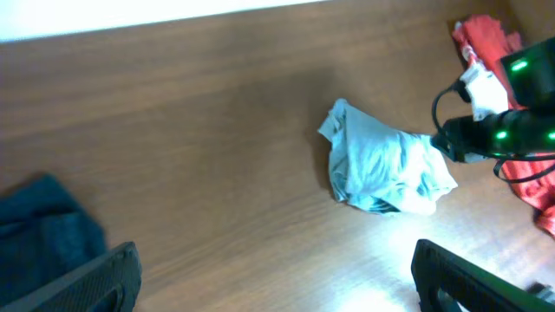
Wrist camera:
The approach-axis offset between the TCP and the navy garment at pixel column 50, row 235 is 19.8 centimetres.
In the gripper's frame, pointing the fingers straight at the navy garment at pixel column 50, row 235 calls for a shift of 28.6 centimetres to the left and 17.1 centimetres down.
